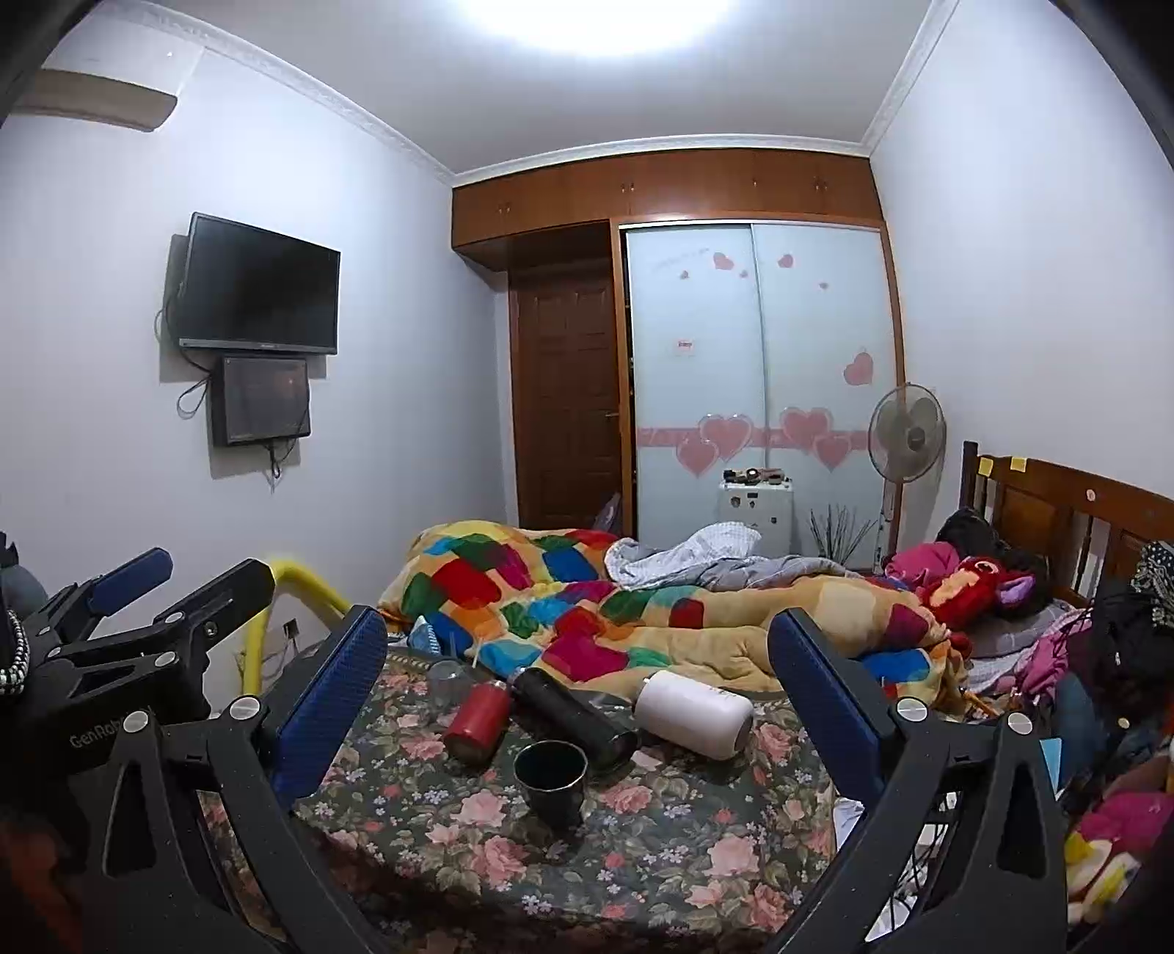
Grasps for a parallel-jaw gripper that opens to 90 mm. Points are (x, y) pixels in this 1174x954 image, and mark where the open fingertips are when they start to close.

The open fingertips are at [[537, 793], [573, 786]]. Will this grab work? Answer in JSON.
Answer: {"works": false, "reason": "too_narrow"}

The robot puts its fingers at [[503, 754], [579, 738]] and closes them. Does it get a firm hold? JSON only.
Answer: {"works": false, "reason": "misses"}

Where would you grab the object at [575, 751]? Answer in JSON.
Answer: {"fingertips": [[509, 787], [597, 775]]}

